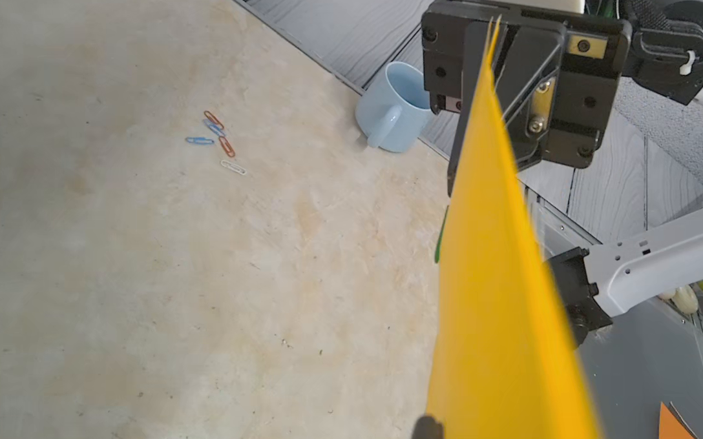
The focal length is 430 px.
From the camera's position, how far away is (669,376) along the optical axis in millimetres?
683

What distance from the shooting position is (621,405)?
592 millimetres

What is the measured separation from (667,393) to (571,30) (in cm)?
73.0

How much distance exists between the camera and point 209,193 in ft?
1.573

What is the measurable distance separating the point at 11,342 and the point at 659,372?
83.5 centimetres

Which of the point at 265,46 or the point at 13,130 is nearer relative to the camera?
the point at 13,130

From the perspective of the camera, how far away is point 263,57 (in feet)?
2.048

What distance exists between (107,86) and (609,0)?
47.6 cm

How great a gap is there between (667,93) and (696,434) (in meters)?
0.655

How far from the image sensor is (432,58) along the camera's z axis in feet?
0.723

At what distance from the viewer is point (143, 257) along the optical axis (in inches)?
16.49

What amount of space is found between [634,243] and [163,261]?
47.6cm

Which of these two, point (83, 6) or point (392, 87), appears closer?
point (83, 6)

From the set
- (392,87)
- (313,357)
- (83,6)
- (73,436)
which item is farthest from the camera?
(392,87)

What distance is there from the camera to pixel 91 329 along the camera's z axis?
1.235 ft

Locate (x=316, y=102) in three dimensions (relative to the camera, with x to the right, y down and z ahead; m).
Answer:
(-0.044, -0.156, 0.627)

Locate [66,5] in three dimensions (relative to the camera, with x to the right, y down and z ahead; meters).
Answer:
(-0.301, -0.220, 0.521)

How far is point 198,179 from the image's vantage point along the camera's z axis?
0.482 metres

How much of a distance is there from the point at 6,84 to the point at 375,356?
1.363 ft

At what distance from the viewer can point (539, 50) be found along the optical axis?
0.169m

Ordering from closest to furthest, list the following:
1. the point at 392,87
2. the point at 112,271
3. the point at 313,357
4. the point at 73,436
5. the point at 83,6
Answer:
the point at 73,436 → the point at 112,271 → the point at 313,357 → the point at 83,6 → the point at 392,87

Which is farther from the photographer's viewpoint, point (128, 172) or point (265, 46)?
point (265, 46)

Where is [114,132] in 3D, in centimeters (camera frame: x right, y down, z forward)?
(-22.5, -8.2, 46.8)
